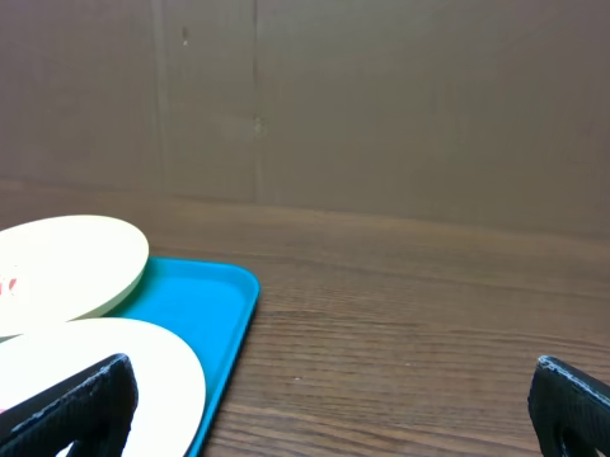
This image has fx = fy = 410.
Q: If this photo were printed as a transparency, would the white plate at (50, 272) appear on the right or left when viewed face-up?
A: left
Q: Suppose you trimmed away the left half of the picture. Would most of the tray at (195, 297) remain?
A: no
